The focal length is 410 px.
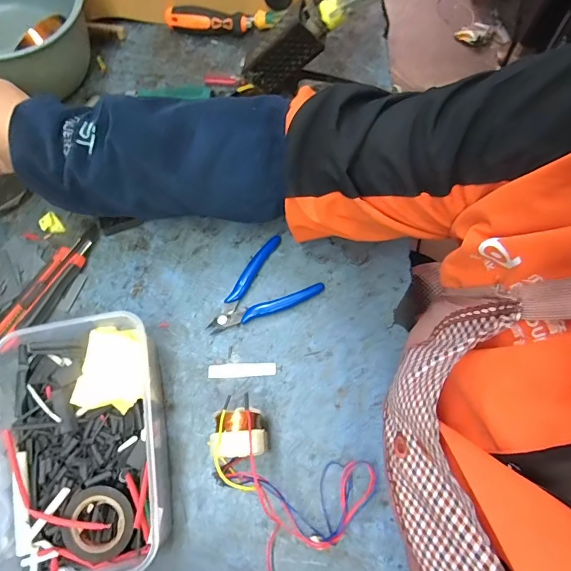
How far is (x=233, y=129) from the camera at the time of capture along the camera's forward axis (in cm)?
35.6

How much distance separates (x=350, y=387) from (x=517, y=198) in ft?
0.79

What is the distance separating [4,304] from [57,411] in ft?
0.55

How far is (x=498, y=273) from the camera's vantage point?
0.25 meters

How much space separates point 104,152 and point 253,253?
6.94 inches

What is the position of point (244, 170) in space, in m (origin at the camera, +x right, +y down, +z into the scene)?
(-0.036, -0.102, 0.362)

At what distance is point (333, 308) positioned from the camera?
0.43 meters

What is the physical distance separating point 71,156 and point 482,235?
13.40 inches

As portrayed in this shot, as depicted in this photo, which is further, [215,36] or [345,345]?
[215,36]

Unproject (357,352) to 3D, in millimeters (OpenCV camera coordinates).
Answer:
(72, 67, 411)

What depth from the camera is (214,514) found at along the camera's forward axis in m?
0.36

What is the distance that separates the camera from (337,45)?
0.58 m

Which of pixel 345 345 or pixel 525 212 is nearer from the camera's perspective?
pixel 525 212

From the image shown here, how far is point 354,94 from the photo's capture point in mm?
317

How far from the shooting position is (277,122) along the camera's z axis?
0.35 m

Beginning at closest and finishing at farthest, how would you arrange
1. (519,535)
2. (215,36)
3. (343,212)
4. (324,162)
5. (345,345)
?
(519,535) → (324,162) → (343,212) → (345,345) → (215,36)

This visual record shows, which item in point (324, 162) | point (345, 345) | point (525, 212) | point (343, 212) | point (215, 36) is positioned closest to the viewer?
point (525, 212)

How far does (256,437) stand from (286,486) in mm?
76

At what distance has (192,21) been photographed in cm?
57.5

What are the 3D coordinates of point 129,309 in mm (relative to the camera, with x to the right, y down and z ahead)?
(-167, 25, 439)

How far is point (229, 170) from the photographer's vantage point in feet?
1.19

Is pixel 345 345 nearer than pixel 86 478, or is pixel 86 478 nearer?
pixel 86 478

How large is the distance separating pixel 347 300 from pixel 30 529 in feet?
1.12
